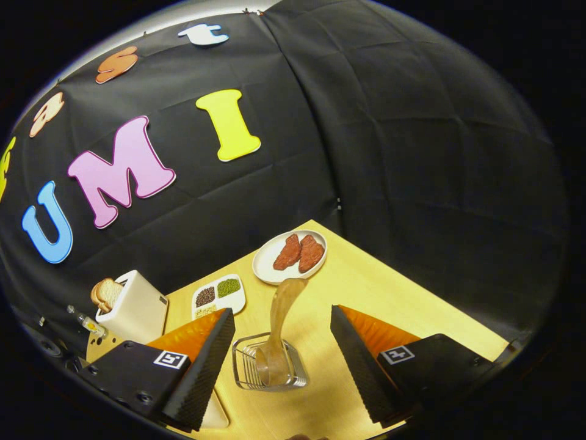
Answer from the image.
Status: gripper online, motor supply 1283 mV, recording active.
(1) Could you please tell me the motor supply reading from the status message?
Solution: 1283 mV
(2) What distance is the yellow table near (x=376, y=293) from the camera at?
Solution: 0.322 meters
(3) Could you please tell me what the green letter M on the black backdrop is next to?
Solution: The M is pink-purple, not green; it's next to the U and I.
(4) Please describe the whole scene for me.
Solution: A gripper with two dark jaws and orange inner parts reaches over a light wooden table set against a black fabric backdrop with colourful letters on it. On the table are a white plate with reddish-brown pieces of food, a divided white dish with small contents, a wire basket with a utensil standing in it, and a white toaster-like box holding bread.
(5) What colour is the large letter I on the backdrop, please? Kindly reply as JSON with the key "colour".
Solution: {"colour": "yellow"}
